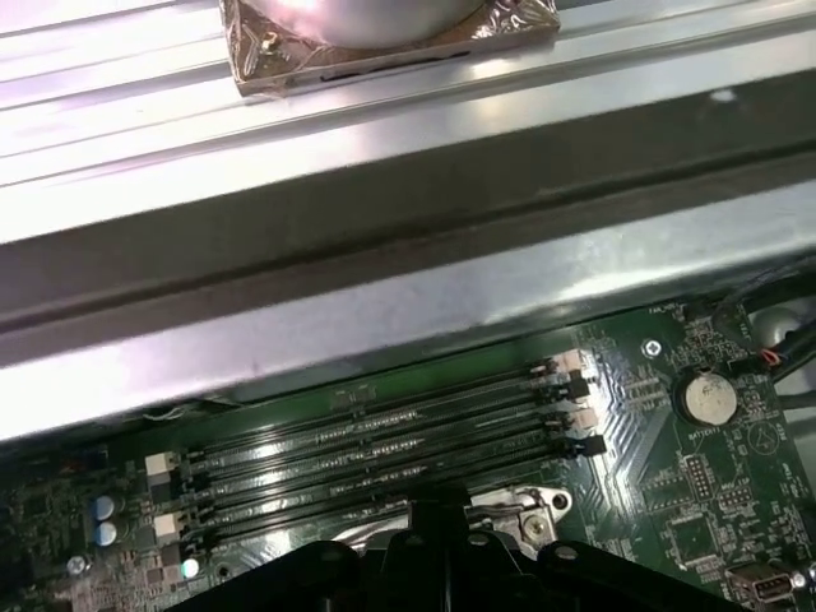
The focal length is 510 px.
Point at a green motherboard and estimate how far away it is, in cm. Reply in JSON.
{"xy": [633, 413], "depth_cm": 19.8}
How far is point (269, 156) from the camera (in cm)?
23.9
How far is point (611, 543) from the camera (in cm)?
18.9
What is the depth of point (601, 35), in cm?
25.4
